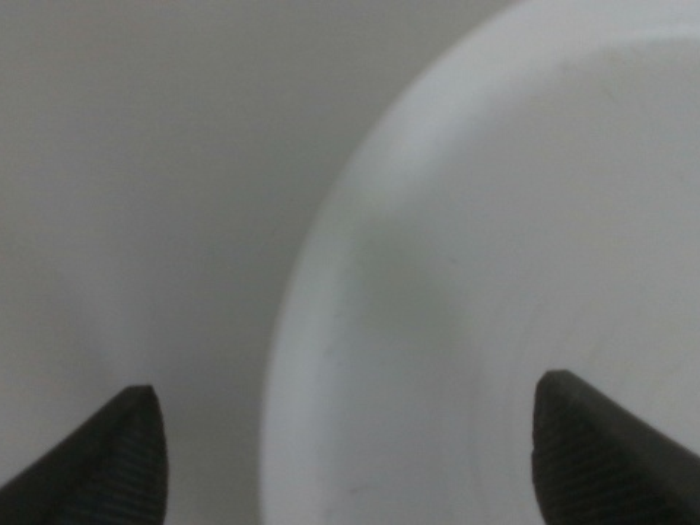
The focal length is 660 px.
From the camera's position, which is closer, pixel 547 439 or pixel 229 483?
pixel 547 439

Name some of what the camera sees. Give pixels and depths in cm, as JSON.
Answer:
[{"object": "white bowl", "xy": [551, 248], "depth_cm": 16.3}]

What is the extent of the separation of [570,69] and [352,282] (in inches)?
3.08

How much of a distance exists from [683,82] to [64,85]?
0.158m

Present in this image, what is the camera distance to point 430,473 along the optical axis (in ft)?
0.499

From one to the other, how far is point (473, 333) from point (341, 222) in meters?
0.041

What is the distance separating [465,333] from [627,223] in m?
0.049

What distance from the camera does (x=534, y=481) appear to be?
0.121 meters

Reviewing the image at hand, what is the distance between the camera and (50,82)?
16.6 centimetres

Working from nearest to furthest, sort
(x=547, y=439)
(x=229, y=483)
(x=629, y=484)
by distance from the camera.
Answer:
(x=629, y=484) → (x=547, y=439) → (x=229, y=483)

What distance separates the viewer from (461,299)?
0.522ft

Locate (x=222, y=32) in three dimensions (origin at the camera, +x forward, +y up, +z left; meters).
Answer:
(0.170, 0.059, 0.033)

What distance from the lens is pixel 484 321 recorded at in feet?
0.521

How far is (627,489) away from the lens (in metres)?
0.087

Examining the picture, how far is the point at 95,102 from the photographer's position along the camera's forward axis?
16.6 centimetres

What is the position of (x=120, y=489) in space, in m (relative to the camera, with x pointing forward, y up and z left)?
(0.097, -0.033, 0.034)

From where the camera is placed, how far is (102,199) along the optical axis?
16.2 centimetres

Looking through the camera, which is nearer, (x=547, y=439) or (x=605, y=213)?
(x=547, y=439)
